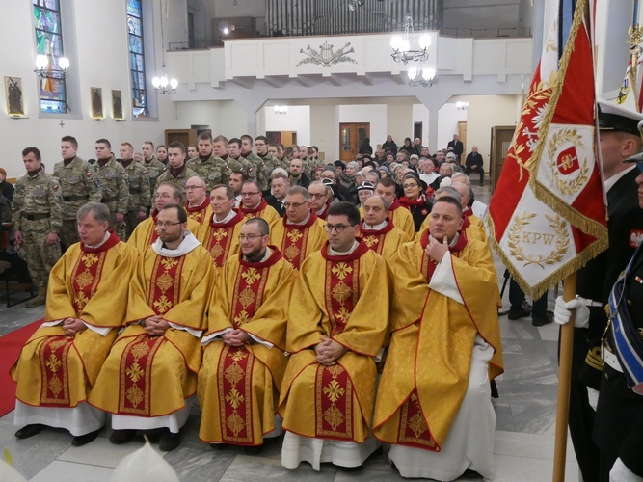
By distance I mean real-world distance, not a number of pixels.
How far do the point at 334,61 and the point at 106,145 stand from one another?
412 inches

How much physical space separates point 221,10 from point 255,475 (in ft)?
79.2

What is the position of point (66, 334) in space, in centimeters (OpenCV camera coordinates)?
(-199, 73, 474)

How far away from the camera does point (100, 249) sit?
5.01m

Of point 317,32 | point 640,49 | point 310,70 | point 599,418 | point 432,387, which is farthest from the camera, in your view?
point 317,32

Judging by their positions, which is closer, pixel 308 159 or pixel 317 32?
pixel 308 159

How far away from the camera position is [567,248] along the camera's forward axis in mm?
2941

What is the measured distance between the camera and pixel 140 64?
20.3m

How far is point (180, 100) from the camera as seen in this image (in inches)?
838

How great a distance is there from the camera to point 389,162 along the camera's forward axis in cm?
1564

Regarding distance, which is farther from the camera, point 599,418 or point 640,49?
point 640,49

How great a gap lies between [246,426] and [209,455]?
14.0 inches

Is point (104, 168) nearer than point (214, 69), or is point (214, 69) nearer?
point (104, 168)

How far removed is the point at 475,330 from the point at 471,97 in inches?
962

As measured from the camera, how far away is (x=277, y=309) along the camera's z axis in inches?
181

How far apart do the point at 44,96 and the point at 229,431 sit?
1394 centimetres

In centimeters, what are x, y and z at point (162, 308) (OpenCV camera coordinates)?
(-127, 54, 486)

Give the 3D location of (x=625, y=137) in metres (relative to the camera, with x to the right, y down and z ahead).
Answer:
(1.48, -0.50, 2.99)

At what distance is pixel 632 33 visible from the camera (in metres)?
5.76

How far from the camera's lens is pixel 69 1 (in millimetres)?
16161

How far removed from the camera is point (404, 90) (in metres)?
19.6

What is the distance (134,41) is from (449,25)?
1236 centimetres

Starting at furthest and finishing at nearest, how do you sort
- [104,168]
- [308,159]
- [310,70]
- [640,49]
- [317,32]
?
[317,32]
[310,70]
[308,159]
[104,168]
[640,49]
